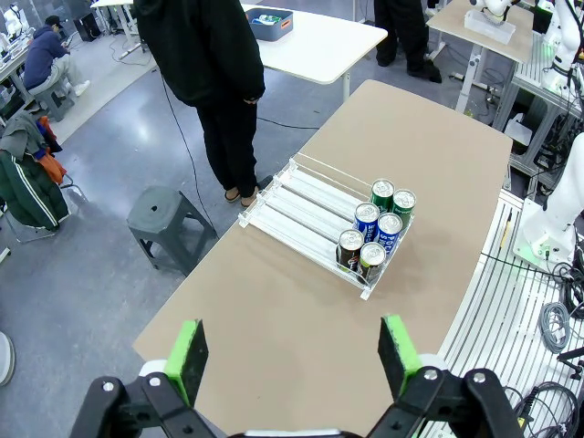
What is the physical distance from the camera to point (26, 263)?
1891 mm

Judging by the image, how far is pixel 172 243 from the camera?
1518mm

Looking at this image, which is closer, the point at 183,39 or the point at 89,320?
the point at 183,39

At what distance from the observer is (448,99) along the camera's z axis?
2417 mm

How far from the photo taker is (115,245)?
1918 millimetres

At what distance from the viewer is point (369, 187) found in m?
0.882

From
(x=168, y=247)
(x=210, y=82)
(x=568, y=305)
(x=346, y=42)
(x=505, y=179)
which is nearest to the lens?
(x=568, y=305)

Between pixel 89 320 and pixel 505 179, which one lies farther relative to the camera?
pixel 505 179

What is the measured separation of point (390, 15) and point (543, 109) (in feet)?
4.689

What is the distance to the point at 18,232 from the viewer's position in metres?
2.058

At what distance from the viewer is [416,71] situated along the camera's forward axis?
2563 millimetres

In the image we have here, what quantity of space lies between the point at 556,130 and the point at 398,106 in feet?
5.074

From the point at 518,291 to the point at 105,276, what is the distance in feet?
6.905

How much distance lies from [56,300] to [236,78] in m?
1.822

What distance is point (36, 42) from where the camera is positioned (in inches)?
89.12

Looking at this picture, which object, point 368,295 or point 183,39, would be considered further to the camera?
point 183,39

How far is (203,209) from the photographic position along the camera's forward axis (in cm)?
201.5

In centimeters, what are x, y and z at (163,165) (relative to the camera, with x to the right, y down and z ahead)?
(-95.3, -40.7, 226.3)

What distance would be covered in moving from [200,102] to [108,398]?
128.0 centimetres

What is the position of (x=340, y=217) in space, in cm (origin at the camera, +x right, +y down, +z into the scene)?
(12.2, -0.8, 83.8)

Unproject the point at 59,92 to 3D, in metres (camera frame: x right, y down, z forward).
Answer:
(-2.737, -1.503, 2.935)

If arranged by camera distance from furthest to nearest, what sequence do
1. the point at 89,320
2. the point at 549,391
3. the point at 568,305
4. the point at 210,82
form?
1. the point at 89,320
2. the point at 210,82
3. the point at 568,305
4. the point at 549,391

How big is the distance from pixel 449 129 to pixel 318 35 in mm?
826
